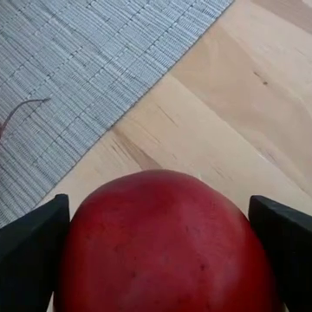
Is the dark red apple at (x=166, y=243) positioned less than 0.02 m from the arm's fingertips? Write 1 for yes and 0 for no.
0
